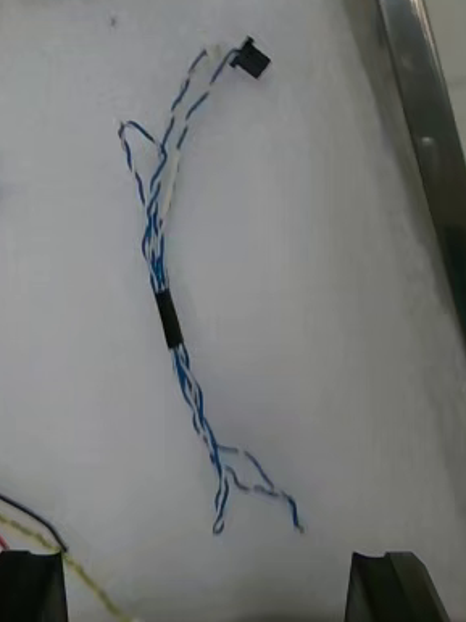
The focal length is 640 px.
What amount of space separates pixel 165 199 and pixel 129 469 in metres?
0.096

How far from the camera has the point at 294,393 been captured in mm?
215

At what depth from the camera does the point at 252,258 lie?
20.9 centimetres

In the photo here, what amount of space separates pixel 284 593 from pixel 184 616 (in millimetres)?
37

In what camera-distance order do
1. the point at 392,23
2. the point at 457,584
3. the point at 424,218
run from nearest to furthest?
the point at 392,23 < the point at 424,218 < the point at 457,584

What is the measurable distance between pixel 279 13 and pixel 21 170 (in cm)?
10.0

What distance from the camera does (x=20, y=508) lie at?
23.7 centimetres

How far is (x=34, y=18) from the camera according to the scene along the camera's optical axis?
0.203m

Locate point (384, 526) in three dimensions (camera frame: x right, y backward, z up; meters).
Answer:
(0.050, -0.218, -0.071)

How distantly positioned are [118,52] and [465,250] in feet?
0.408

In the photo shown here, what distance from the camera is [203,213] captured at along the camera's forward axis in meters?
0.208

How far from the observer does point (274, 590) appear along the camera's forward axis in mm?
226

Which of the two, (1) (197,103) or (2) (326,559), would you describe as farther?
(2) (326,559)

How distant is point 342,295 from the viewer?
20.8 centimetres

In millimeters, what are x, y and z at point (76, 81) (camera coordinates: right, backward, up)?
(-52, -205, 77)

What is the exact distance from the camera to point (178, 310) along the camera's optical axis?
216 millimetres

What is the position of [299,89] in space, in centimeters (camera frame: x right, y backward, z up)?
(2.1, -19.7, 7.0)

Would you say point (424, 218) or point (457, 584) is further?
point (457, 584)

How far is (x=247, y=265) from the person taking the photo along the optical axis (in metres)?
0.210

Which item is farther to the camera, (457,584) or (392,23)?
(457,584)

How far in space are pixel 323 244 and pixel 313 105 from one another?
0.044m

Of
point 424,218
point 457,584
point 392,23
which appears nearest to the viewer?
point 392,23

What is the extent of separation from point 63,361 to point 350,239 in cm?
10.7
